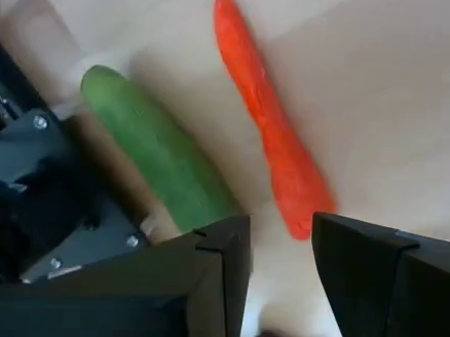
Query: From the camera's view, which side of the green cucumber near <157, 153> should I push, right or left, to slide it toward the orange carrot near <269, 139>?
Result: Left
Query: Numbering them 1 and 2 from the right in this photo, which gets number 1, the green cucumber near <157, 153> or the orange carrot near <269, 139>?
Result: The orange carrot
